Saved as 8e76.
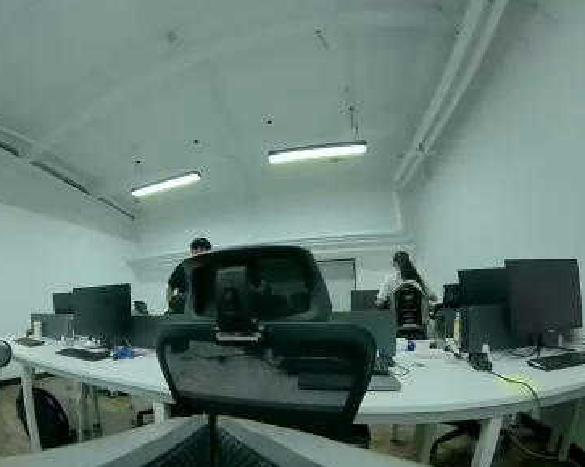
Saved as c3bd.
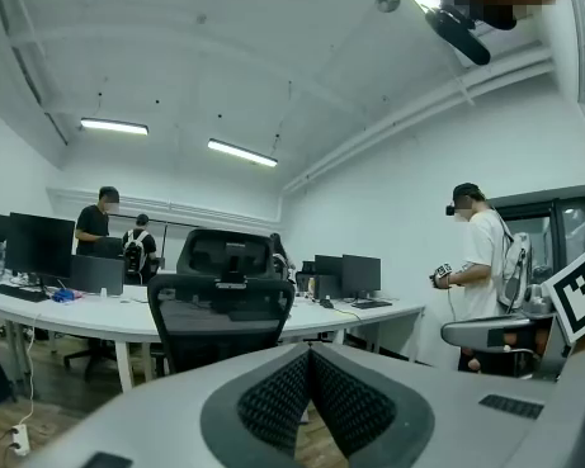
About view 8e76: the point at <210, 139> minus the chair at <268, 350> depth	3.10 m
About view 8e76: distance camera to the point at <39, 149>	2.34 m
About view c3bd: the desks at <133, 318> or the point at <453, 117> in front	the desks at <133, 318>
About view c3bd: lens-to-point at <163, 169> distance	3.67 m
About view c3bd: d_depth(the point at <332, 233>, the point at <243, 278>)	2.71 m
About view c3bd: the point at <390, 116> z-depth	2.14 m
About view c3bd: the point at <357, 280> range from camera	1.82 m
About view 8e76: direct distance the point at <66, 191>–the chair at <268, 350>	4.78 m
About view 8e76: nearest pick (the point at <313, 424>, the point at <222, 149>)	the point at <313, 424>
